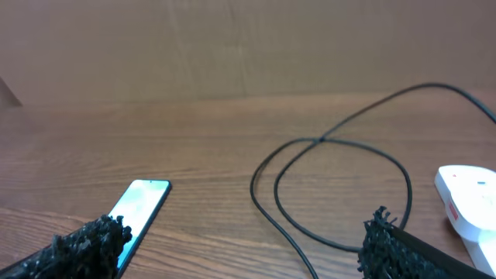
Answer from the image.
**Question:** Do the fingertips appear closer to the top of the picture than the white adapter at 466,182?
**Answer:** No.

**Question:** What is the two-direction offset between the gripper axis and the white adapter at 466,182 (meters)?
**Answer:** Right by 0.258 m, down by 0.098 m.

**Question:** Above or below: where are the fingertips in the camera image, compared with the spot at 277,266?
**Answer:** Above.

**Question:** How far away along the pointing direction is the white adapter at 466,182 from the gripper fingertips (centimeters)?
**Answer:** 17.5 cm.

